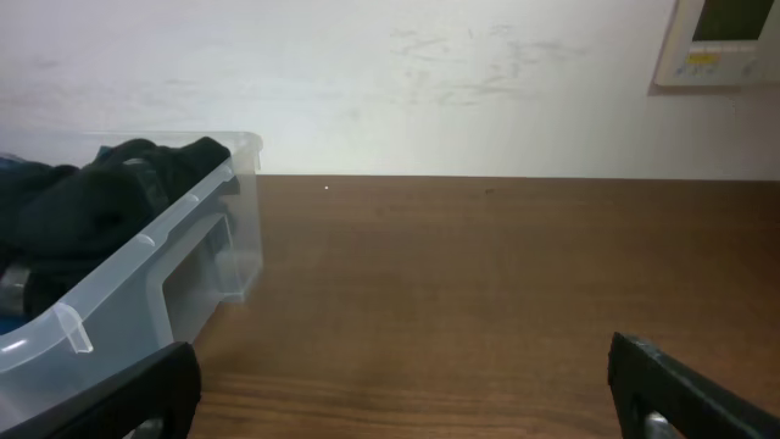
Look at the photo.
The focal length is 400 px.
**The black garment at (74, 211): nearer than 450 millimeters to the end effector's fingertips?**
yes

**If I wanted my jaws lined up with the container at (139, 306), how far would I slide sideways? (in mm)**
left by 143 millimeters

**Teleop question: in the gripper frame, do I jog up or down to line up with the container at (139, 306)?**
down

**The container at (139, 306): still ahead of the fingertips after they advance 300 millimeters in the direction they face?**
no

